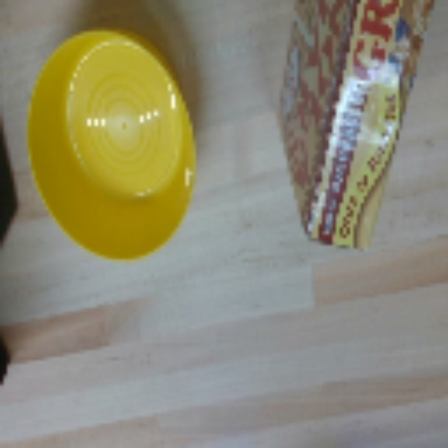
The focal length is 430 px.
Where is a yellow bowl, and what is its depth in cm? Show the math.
Location: (110, 141)
Edge pixels: (29, 145), (194, 145)
Size in the image = 194 - 29 = 165 px
Physical size: about 12.4 cm
Depth = focal length * physical size / size in the image = 430 * 12.4 / 165 = 32.3 cm
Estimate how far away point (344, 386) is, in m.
0.437
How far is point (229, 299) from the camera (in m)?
0.405
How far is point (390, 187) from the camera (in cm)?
36.5
